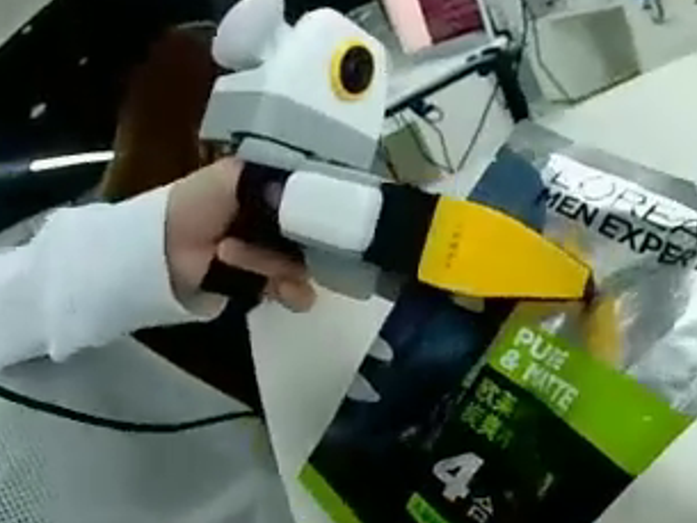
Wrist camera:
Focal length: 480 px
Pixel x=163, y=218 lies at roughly twenty-two centimetres from the camera.
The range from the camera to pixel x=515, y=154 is sixteen centimetres.
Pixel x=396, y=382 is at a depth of sixteen centimetres.
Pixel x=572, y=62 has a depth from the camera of three hundred eighteen centimetres.
